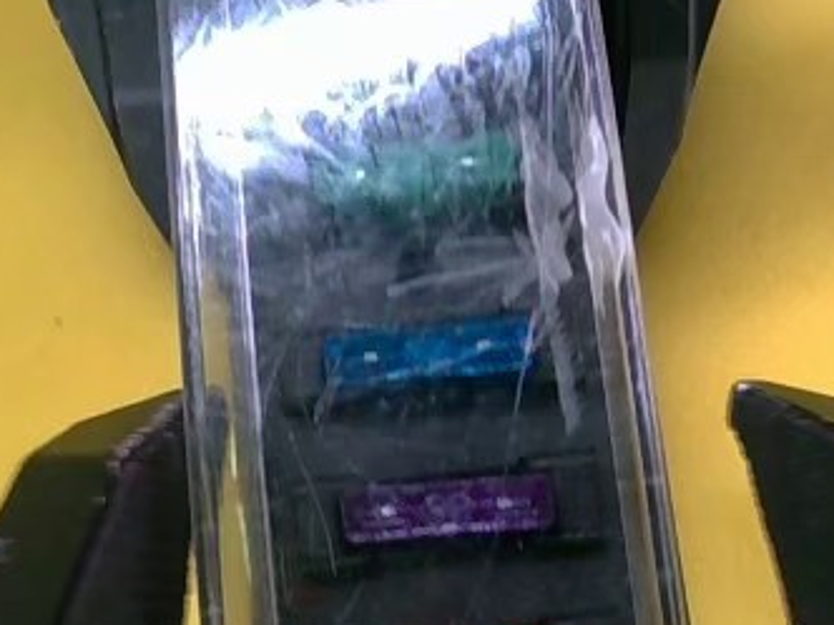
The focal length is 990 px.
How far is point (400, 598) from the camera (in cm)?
8.5
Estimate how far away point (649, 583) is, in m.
0.086
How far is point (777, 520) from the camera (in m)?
0.098
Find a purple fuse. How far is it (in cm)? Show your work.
Position in the image: (493, 500)
Edges: (342, 515), (555, 500)
Size in the image = √((555 − 342)² + (515 − 500)²) = 214 px
True size ≈ 1.9 cm
Depth = focal length × true size ÷ size in the image = 990 × 1.9 ÷ 214 = 8.8 cm
